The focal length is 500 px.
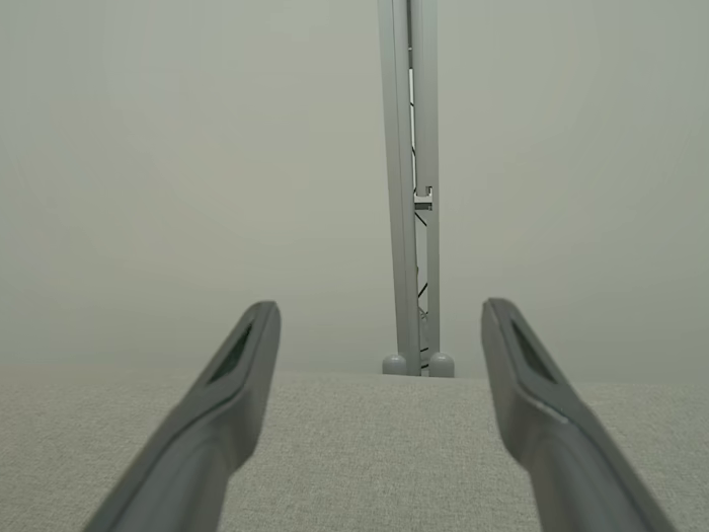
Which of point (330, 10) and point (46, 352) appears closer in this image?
point (330, 10)

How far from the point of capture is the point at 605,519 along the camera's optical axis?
0.062 metres

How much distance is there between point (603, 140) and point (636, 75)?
0.082 m

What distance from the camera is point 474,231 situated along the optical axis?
0.684 metres

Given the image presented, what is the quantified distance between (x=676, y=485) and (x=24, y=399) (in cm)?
54.4

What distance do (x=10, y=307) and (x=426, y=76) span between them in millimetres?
792

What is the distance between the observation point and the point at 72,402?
461 millimetres

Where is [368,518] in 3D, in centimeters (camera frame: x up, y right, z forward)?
(-14.8, 0.8, 28.9)

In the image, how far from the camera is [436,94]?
64.3cm

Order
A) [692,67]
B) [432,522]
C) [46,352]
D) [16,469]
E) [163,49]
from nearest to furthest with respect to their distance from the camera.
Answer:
[432,522], [16,469], [692,67], [163,49], [46,352]

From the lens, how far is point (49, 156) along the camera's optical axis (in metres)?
0.768

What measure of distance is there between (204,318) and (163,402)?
0.368 m

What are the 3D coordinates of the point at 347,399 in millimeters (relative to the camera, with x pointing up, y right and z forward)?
(-115, -6, 429)

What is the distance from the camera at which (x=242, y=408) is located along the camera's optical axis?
0.082 meters

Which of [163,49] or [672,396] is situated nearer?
[672,396]

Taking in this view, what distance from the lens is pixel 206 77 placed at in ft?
2.248

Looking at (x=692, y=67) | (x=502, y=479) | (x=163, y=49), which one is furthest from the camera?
(x=163, y=49)

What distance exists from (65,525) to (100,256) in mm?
577

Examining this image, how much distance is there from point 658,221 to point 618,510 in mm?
670

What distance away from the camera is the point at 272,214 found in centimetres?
72.5

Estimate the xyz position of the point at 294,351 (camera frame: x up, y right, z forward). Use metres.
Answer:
(-0.133, -0.095, 0.782)

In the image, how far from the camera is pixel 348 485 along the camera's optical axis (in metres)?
0.317

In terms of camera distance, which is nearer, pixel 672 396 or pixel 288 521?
pixel 288 521
